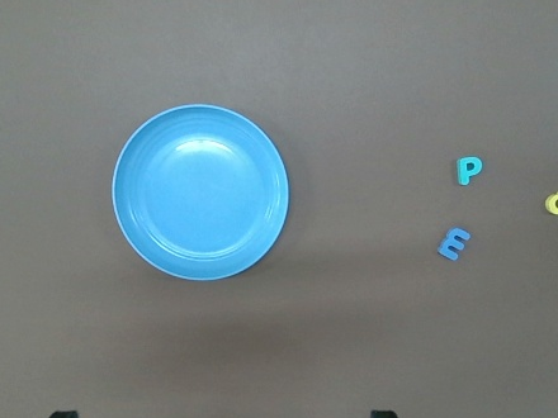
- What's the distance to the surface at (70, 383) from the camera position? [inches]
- That's 23.5 inches.
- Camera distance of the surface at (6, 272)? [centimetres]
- 57.6 centimetres or so.
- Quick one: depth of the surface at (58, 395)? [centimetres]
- 59.8 centimetres or so.
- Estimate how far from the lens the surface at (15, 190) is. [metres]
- The camera is 0.565 metres from the surface at (15, 190).
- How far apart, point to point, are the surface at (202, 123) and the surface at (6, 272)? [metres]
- Approximately 0.300 metres.
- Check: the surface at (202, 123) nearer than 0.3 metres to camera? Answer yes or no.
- no
